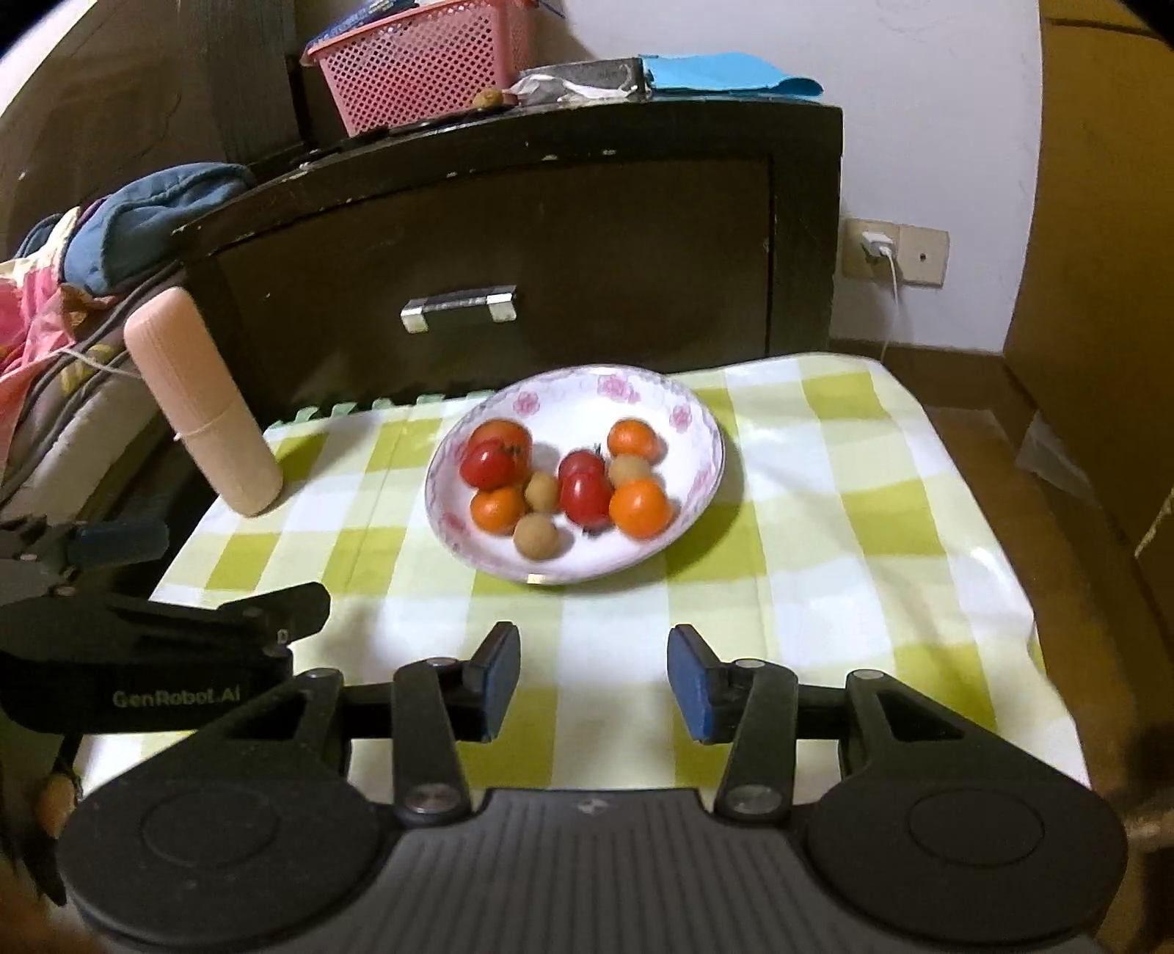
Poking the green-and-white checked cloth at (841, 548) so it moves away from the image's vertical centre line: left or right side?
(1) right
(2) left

(2) left

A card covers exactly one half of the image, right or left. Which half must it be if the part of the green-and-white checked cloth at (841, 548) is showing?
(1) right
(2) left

(2) left

